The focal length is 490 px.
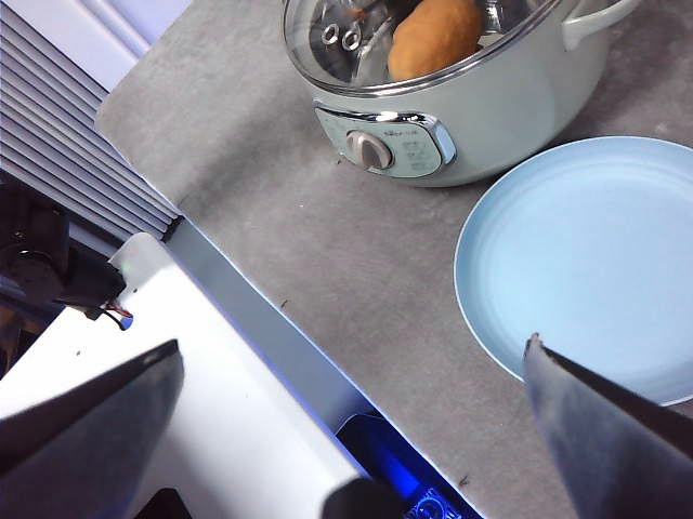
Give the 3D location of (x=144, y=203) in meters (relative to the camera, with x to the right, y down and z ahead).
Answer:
(-0.678, -0.175, 1.577)

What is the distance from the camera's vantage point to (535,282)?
1.193ft

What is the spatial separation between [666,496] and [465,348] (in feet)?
0.954

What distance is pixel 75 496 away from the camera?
0.087 meters

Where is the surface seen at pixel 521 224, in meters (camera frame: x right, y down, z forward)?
(0.131, -0.027, 0.387)

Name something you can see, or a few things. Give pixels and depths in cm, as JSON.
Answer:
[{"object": "potato", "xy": [432, 37], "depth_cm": 37.9}]

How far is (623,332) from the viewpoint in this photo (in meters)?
0.325

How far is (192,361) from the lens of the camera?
0.471 m

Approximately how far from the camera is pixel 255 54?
0.653m

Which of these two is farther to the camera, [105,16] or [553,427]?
[105,16]

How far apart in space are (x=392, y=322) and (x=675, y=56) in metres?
0.320

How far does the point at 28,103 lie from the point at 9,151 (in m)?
0.135

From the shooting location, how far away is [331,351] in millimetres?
416

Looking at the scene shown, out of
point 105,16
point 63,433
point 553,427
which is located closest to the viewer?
point 63,433

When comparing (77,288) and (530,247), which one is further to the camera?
(77,288)

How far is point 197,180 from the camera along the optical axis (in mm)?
591

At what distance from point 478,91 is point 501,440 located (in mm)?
236

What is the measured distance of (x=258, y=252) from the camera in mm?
500
